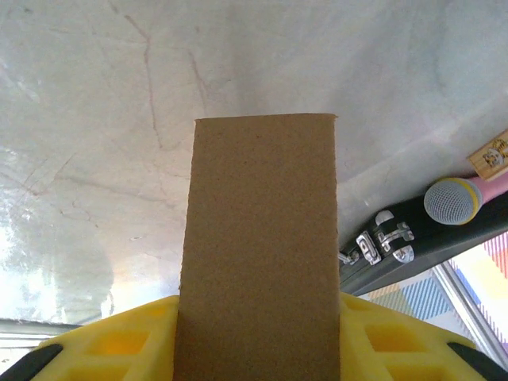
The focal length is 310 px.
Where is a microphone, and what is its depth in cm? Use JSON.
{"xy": [454, 200], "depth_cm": 32.0}
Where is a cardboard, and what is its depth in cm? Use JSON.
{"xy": [258, 309], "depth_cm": 7.4}
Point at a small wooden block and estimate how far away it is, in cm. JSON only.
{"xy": [489, 160], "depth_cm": 29.6}
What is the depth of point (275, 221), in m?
0.08
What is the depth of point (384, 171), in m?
0.28
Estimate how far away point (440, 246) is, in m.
0.35
